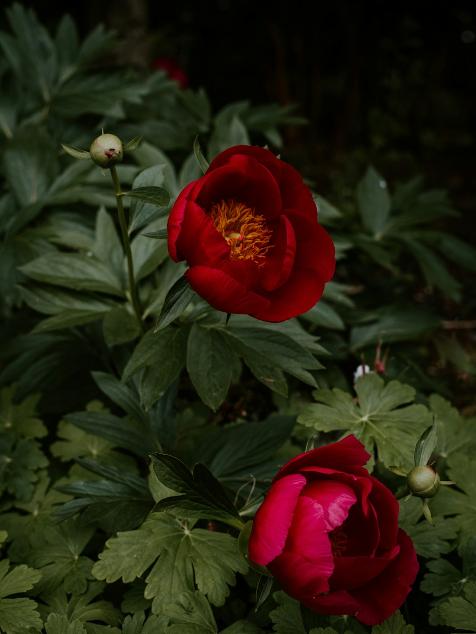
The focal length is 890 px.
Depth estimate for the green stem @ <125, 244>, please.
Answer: 64 centimeters
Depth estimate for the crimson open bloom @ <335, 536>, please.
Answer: 56 centimeters
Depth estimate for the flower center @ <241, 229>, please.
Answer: 62 centimeters
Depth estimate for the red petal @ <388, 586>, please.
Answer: 54 centimeters
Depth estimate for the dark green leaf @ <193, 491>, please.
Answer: 58 centimeters
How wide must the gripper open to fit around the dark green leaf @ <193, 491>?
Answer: 4 centimeters
